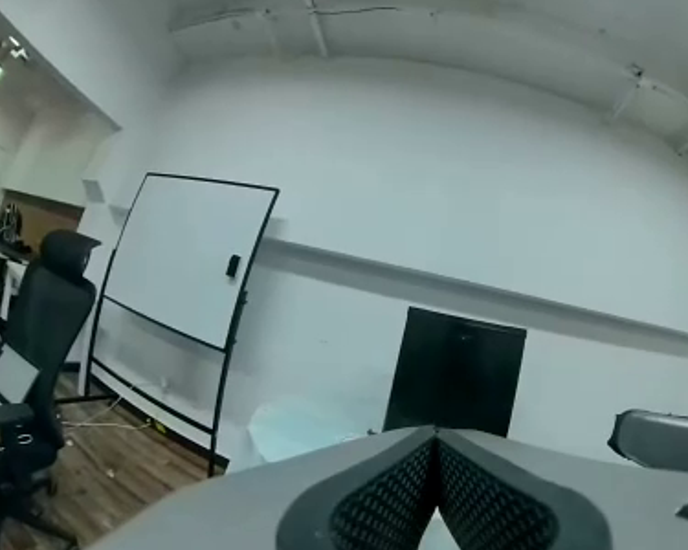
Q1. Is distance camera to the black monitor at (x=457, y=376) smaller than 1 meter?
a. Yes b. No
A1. a. Yes

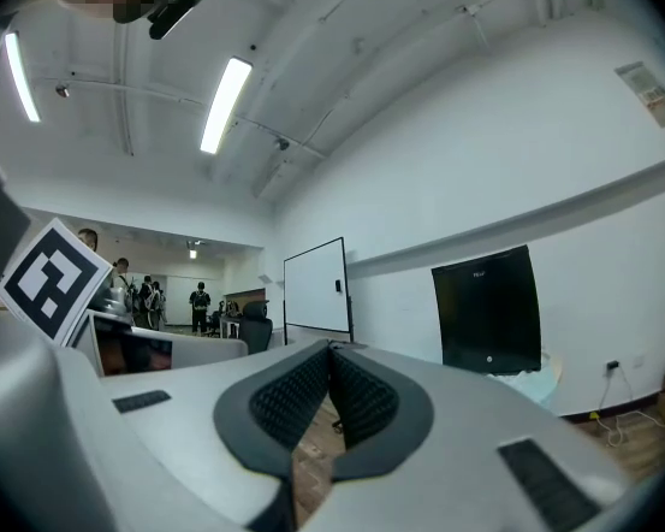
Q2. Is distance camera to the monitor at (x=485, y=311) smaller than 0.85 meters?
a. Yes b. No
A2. a. Yes

